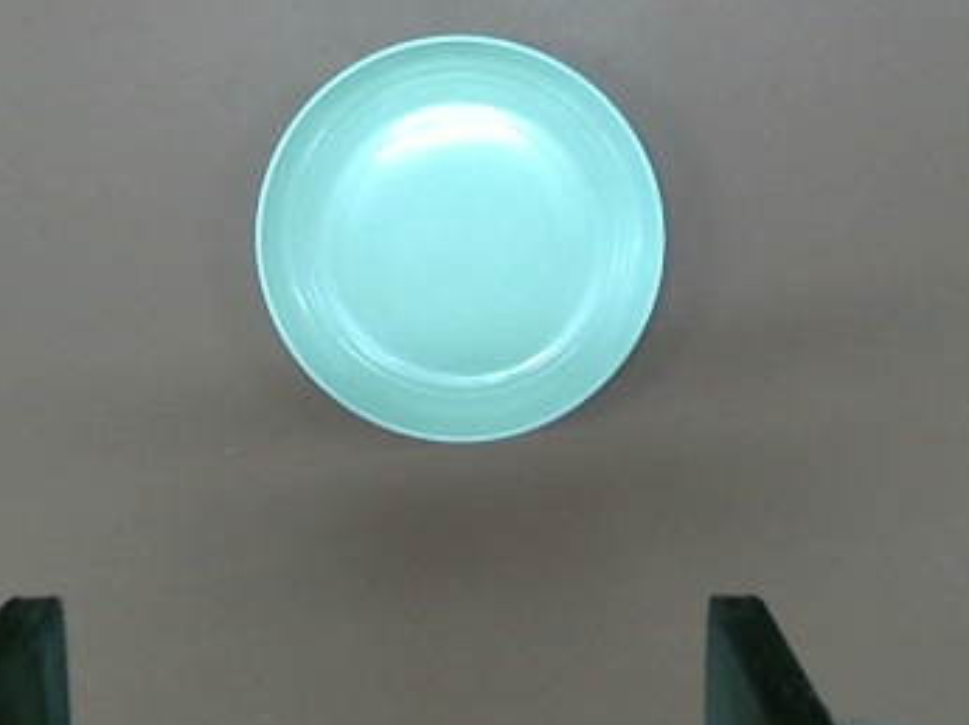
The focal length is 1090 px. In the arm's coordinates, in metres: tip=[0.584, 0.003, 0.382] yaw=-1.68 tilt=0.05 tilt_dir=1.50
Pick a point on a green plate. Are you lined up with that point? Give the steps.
Green plate: pixel (459, 217)
Going straight down, the gripper lands at: (475, 265)
Offset right in the image: about -0.008 m
Offset up in the image: about 0.024 m
Image right, in the arm's axes = (cos(yaw), sin(yaw)) = (cos(-1.68), sin(-1.68)) = (-0.109, -0.994)
Image up, in the arm's axes = (-sin(yaw), cos(yaw)) = (0.994, -0.109)
Move = offset right * image right + offset up * image up = -0.008 * (-0.109, -0.994) + 0.024 * (0.994, -0.109) = (0.025, 0.005) m
Target = tip + move = (0.584, 0.003) + (0.025, 0.005) = (0.609, 0.008) m
Length of the move = sqrt(0.025^2 + 0.005^2) = 0.025 m
Lined up (within 0.02 m)? 0.025 >= 0.02, so no
